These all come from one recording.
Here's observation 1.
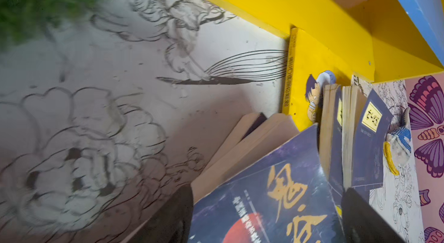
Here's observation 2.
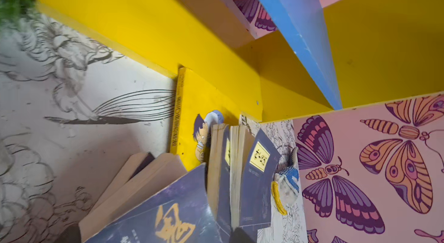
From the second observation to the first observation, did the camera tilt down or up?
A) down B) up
A
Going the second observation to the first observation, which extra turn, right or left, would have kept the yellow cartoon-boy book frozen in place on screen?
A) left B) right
B
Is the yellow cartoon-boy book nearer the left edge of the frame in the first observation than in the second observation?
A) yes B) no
B
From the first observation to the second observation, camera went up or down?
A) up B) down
A
